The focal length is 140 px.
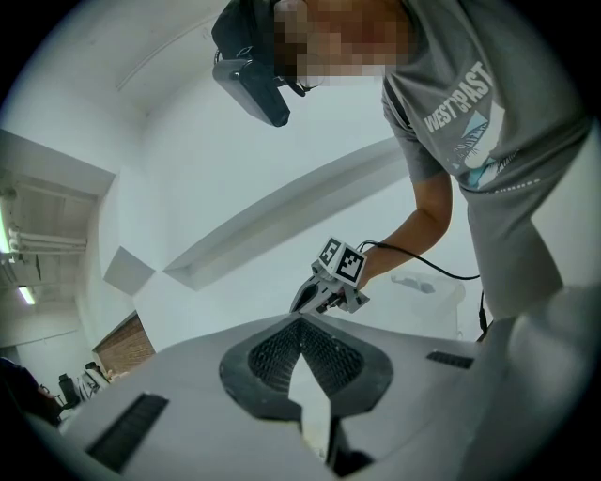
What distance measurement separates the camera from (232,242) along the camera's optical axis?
2.052 ft

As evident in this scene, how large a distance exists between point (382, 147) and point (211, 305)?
1.083 metres

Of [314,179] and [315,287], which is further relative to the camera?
[314,179]

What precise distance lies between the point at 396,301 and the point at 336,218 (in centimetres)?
44.5

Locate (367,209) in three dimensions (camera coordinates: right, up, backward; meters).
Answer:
(0.294, 0.140, -0.581)

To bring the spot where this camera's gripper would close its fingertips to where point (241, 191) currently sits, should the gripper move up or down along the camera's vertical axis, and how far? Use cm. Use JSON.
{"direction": "up", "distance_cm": 23.4}

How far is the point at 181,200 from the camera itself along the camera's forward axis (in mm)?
499

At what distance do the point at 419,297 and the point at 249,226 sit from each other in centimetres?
83.6

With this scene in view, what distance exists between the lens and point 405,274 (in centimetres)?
52.1

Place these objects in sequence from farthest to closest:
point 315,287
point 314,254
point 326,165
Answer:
point 314,254, point 326,165, point 315,287

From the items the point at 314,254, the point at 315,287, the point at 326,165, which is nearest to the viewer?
the point at 315,287

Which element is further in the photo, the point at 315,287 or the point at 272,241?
the point at 272,241

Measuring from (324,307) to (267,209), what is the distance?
0.442 metres

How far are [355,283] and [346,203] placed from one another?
0.414m

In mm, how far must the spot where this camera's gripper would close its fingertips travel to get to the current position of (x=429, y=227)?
353

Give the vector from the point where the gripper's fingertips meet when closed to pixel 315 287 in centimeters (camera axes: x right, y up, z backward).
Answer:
(2.7, -5.1, -20.1)

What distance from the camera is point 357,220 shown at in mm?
583

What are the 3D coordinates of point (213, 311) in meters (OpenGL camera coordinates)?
(-0.440, -0.352, -0.609)

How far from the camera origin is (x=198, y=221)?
48.4 centimetres

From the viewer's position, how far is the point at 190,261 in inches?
23.67

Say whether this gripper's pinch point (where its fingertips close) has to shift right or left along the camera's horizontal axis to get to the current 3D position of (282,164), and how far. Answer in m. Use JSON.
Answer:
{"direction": "left", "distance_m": 0.072}

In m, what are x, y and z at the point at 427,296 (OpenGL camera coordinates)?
(0.583, -0.251, -0.498)

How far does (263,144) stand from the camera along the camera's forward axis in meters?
0.455

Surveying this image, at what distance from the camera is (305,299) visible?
31.9 centimetres

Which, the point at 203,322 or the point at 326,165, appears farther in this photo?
the point at 203,322

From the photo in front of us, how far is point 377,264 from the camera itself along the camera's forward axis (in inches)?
11.78

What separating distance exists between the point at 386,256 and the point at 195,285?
83.5cm
